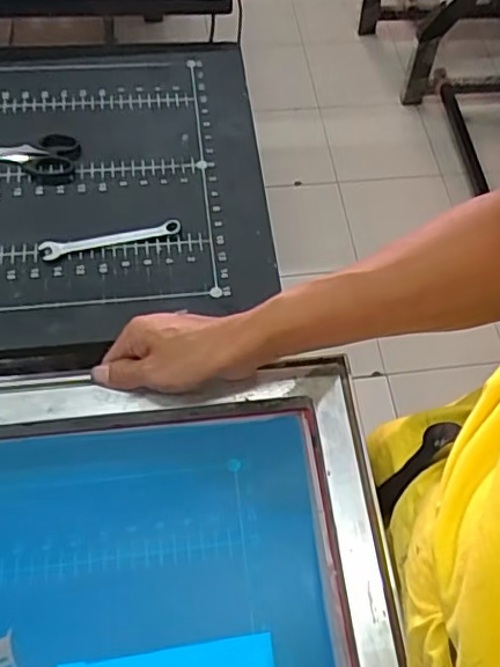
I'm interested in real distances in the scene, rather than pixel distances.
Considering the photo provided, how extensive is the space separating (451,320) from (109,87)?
0.492 metres

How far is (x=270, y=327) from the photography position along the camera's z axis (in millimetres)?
466

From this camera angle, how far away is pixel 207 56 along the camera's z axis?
77.2 cm

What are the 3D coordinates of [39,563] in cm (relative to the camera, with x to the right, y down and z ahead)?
(-14.8, 16.4, 46.7)

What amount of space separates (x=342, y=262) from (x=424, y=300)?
4.994 feet

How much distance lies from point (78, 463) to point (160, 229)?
23.8 centimetres

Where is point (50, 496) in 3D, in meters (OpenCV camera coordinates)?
(-0.149, 0.123, 0.494)

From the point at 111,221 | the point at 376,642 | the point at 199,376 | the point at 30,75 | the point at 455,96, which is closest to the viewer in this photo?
the point at 376,642

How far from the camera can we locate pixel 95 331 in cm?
56.9

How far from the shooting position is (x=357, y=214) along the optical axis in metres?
1.956

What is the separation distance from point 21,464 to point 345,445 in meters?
0.250

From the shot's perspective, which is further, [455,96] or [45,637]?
[455,96]

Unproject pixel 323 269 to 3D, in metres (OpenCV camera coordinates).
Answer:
(0.211, -0.179, 1.832)

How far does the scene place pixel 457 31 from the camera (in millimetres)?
2144

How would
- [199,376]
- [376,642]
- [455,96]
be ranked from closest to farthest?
[376,642] → [199,376] → [455,96]

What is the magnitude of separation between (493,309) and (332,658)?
0.875ft

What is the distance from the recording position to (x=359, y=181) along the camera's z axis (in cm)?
195.7

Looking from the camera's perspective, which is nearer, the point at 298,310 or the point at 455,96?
the point at 298,310

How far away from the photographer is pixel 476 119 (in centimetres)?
208.1

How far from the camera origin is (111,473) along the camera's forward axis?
0.505 meters

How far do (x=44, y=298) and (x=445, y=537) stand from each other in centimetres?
41.0

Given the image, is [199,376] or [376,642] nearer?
[376,642]

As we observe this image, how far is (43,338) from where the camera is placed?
56.6 cm
